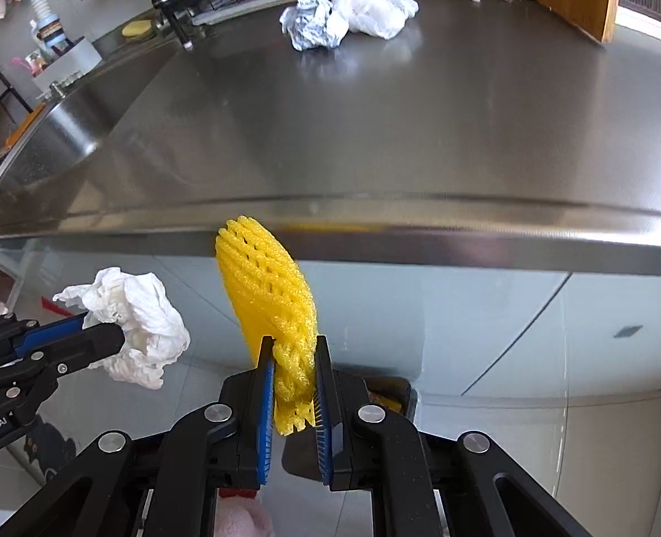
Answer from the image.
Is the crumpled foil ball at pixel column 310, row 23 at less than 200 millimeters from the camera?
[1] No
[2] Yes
1
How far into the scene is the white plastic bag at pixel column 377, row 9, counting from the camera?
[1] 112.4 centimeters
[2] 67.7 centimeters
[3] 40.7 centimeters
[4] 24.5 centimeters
4
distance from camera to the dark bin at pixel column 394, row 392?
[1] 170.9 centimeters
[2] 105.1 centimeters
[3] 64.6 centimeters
3
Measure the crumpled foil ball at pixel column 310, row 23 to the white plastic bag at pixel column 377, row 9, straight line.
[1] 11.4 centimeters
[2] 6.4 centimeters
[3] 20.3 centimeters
2
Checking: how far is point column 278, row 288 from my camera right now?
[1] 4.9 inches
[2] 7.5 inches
1
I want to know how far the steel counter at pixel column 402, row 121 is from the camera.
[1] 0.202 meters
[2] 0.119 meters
1
